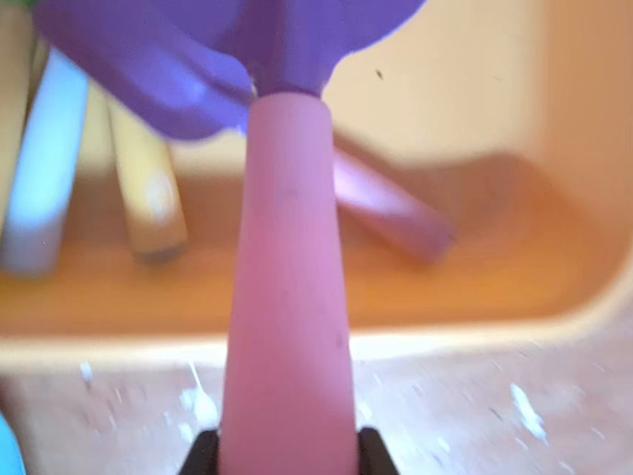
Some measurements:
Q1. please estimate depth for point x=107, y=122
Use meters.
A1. Approximately 0.210 meters.

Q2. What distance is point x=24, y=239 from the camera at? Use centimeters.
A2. The camera is 18.6 centimeters from point x=24, y=239.

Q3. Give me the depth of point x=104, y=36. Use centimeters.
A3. I'd estimate 17.8 centimeters.

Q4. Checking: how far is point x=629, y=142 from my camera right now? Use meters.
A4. It's 0.214 meters away.

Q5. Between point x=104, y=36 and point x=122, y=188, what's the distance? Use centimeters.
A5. Best guess: 6.0 centimeters.

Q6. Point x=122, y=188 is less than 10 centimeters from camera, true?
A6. nope

